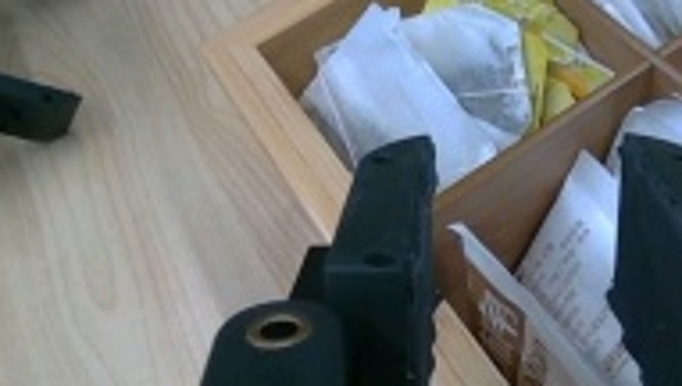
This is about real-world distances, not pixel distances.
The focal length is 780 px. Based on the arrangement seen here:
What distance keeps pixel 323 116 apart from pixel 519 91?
0.049m

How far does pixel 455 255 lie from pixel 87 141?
0.617ft

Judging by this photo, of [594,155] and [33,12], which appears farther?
[33,12]

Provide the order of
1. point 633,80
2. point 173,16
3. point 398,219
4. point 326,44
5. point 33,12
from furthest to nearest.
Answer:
point 33,12 > point 173,16 > point 326,44 > point 633,80 > point 398,219

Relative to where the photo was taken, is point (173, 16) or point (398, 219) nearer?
point (398, 219)

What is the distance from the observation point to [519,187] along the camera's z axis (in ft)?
0.539

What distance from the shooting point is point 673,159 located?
0.295ft

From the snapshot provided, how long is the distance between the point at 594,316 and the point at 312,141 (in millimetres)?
72

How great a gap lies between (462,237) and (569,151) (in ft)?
0.103

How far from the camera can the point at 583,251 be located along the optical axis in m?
0.165

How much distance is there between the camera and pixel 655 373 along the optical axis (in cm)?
8.5

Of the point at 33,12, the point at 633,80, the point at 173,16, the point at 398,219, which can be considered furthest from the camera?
the point at 33,12

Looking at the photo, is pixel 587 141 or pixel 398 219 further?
pixel 587 141

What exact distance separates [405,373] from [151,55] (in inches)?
10.69

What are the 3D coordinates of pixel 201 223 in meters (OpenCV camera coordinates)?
(-0.044, 0.009, 0.268)

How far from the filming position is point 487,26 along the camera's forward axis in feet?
0.595

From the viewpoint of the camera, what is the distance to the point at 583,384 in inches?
5.51

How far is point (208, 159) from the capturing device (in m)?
0.283

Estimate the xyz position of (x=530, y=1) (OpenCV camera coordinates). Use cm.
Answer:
(4.6, -4.7, 18.3)

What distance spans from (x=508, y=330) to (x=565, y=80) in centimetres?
6.3

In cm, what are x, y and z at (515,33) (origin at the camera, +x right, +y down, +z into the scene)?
(4.1, -3.8, 17.8)

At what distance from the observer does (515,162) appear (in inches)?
6.24

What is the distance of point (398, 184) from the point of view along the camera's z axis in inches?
3.54
